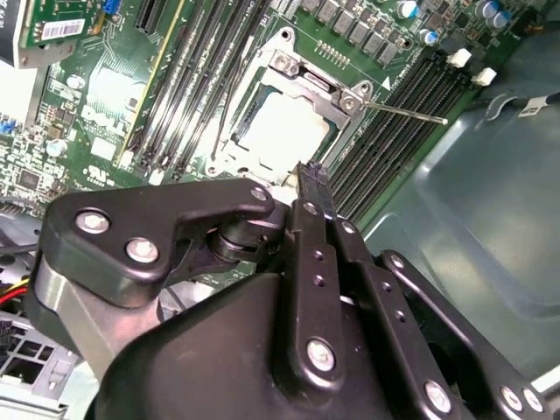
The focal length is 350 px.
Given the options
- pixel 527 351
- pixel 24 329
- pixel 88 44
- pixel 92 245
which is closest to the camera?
pixel 92 245

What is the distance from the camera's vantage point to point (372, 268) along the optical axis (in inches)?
3.97

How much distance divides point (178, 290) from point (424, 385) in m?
0.265

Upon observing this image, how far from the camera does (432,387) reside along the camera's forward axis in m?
0.067

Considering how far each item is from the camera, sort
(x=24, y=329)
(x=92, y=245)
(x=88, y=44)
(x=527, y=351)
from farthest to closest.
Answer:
1. (x=24, y=329)
2. (x=88, y=44)
3. (x=527, y=351)
4. (x=92, y=245)

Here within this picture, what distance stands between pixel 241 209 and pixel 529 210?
0.135 meters

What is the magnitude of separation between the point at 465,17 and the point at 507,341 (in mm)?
169

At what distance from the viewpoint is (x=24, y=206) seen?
23.8 cm

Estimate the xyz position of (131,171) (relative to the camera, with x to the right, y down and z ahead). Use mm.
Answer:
(-98, -24, 230)

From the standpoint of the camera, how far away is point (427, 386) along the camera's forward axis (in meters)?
0.066

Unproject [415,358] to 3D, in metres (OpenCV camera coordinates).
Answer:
(0.029, 0.032, 0.072)

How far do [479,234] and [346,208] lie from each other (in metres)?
0.092

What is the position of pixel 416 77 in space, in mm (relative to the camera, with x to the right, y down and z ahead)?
(81, -77, 204)

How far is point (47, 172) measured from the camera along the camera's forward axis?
22.6 cm

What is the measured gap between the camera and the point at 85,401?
219 millimetres

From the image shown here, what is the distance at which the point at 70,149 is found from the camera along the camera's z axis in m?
0.219

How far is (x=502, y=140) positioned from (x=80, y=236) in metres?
0.206

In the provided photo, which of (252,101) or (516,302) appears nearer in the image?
(516,302)

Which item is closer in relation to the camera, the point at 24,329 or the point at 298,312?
the point at 298,312

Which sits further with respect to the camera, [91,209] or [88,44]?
[88,44]

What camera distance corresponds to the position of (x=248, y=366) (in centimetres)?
6.3

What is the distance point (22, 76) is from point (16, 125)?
3.8cm

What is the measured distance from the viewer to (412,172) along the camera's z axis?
0.238m
